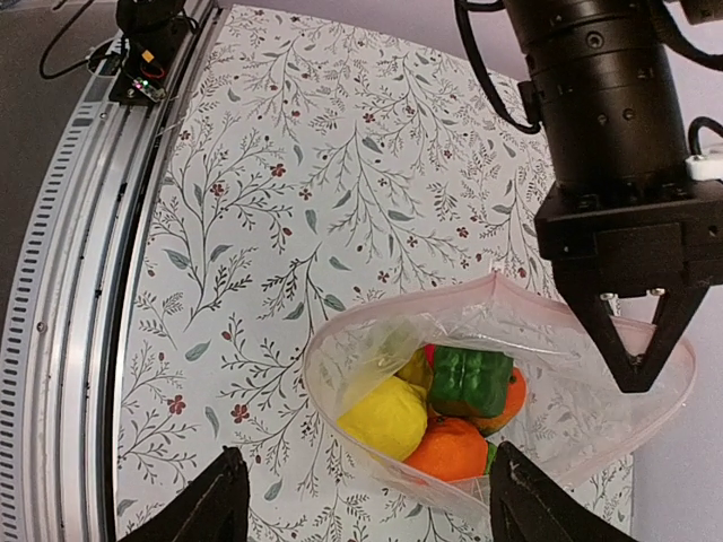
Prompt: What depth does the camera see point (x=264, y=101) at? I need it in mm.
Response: 477

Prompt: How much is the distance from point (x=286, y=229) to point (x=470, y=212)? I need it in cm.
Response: 25.3

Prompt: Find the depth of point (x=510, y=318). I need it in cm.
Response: 18.6

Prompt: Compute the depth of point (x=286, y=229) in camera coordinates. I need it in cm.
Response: 42.1

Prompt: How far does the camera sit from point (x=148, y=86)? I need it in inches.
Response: 16.3

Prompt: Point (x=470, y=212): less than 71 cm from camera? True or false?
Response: True

